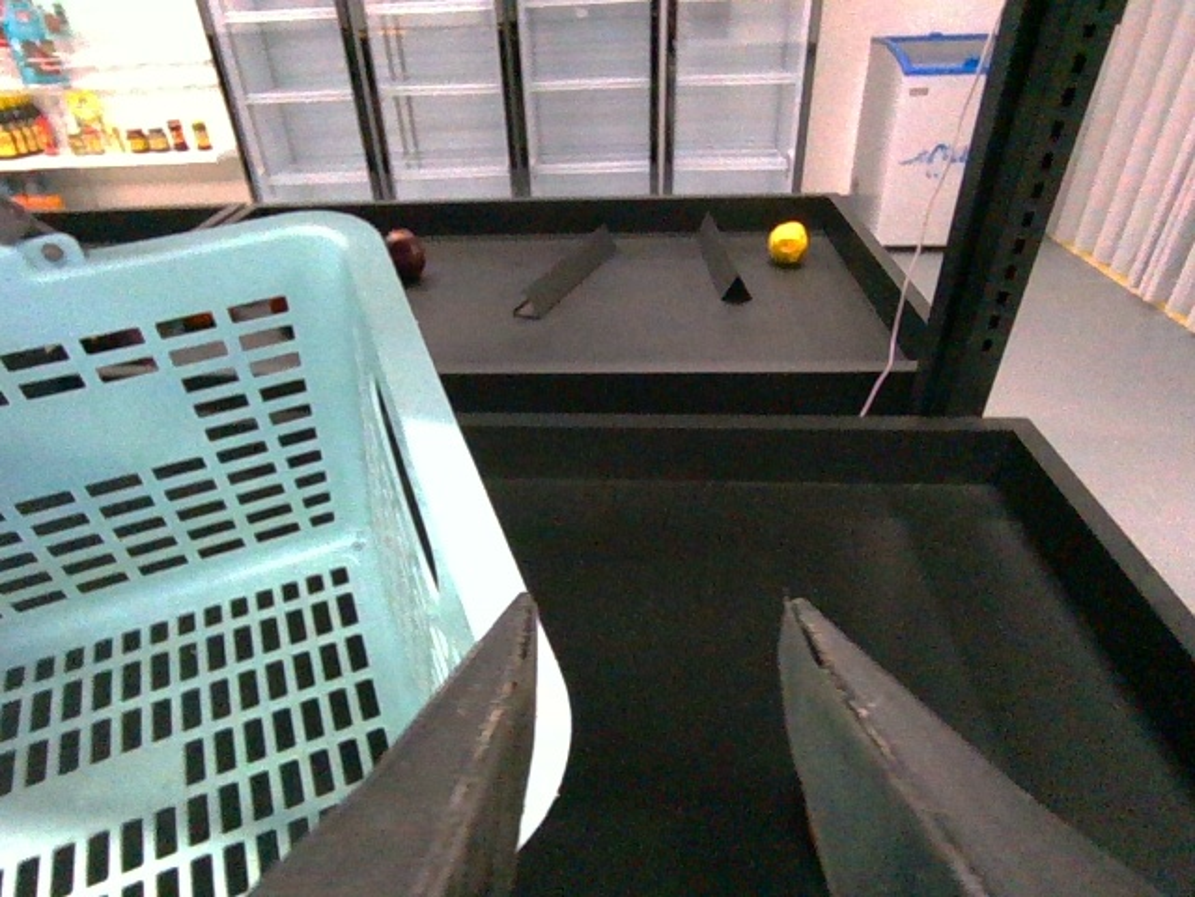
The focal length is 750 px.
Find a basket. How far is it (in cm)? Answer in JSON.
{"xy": [189, 469], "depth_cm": 36.3}
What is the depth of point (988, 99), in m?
0.660
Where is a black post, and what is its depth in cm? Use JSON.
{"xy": [1018, 208], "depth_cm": 66.2}
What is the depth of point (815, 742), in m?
0.089
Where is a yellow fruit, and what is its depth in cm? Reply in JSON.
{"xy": [788, 242], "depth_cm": 129.3}
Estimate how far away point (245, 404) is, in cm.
35.2
